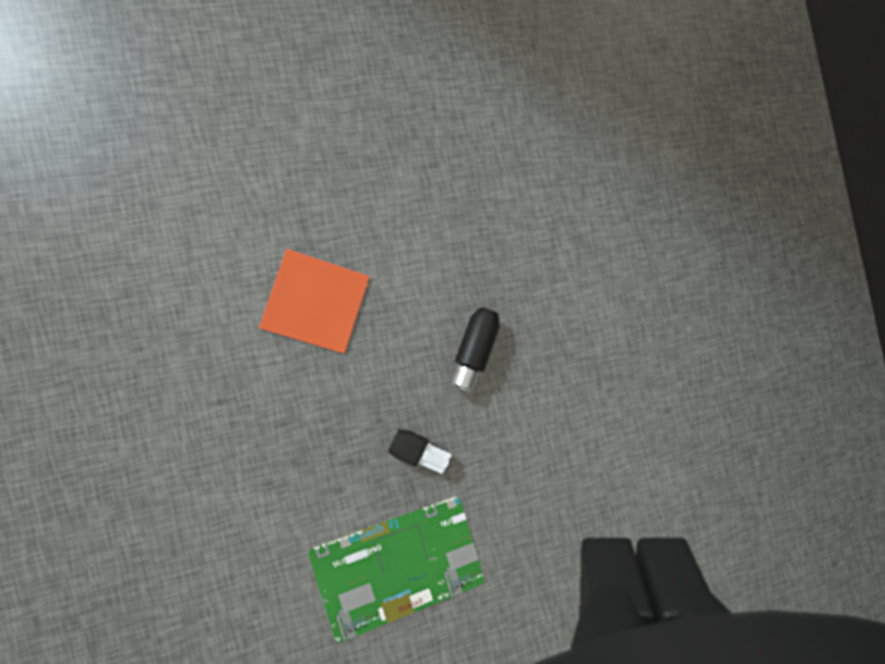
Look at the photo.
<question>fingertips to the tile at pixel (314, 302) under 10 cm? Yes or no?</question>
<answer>no</answer>
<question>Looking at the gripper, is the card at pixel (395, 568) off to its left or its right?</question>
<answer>left</answer>
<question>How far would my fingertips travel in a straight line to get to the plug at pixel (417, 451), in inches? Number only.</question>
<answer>8.3</answer>
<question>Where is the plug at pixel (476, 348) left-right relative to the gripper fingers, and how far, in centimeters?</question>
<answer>left by 4.9</answer>
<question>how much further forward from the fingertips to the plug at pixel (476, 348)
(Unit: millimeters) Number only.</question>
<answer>207</answer>
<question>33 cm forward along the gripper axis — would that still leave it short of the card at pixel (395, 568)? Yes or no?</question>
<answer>no</answer>
